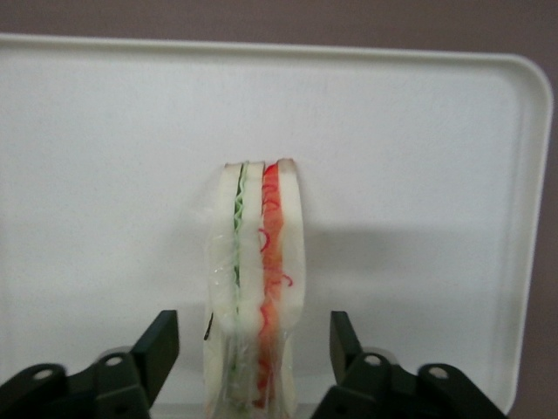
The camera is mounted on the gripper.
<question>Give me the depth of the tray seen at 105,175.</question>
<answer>In this image, the depth of the tray seen at 105,175 is roughly 0.222 m.</answer>
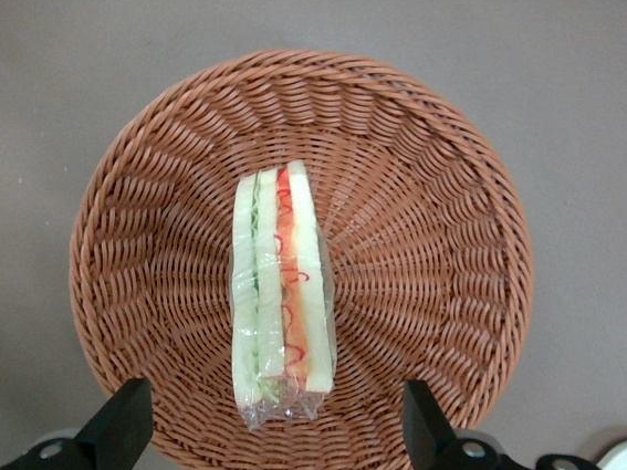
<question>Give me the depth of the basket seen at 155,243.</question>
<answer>In this image, the depth of the basket seen at 155,243 is roughly 0.311 m.</answer>
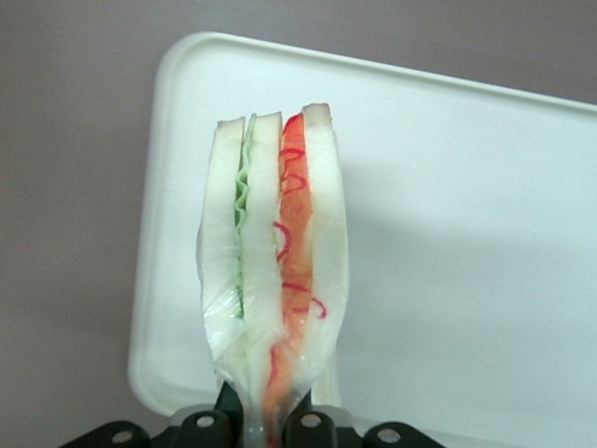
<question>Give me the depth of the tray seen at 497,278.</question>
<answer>In this image, the depth of the tray seen at 497,278 is roughly 0.321 m.</answer>
